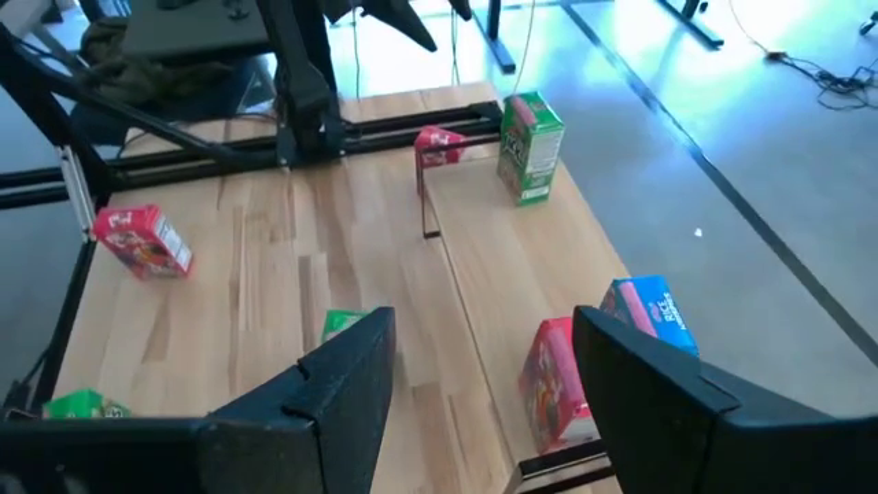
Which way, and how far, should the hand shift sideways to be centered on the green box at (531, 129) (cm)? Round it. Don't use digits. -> right by eight centimetres
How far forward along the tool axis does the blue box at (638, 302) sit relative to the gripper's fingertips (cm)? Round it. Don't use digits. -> twenty-one centimetres
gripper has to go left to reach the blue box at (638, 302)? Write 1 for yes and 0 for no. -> 0
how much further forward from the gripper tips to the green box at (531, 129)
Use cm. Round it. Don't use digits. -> forty centimetres
